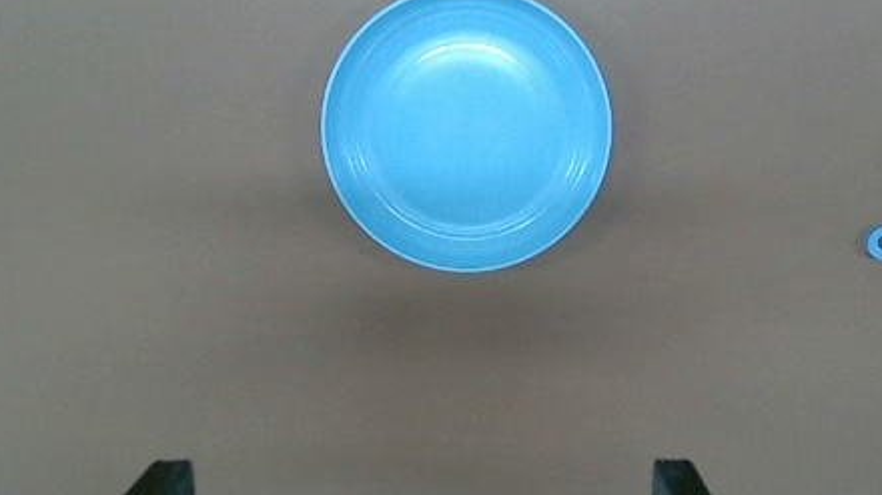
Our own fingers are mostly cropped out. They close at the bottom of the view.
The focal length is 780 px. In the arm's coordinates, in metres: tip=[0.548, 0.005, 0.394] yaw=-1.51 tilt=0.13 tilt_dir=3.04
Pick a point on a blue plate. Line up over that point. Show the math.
Blue plate: pixel (468, 129)
Spot straight below the gripper: (472, 149)
Offset right in the image ≈ -0.002 m
Offset up in the image ≈ 0.015 m
Image right, in the arm's axes = (cos(yaw), sin(yaw)) = (cos(-1.51), sin(-1.51)) = (0.061, -0.998)
Image up, in the arm's axes = (-sin(yaw), cos(yaw)) = (0.998, 0.061)
Move = offset right × image right + offset up × image up = -0.002 × (0.061, -0.998) + 0.015 × (0.998, 0.061) = (0.015, 0.003) m
Target = tip + move = (0.548, 0.005) + (0.015, 0.003) = (0.563, 0.008) m
Distance to move = √(0.015² + 0.003²) = 0.015 m
Lined up to begin with (within 0.02 m)? 0.015 < 0.02, so yes
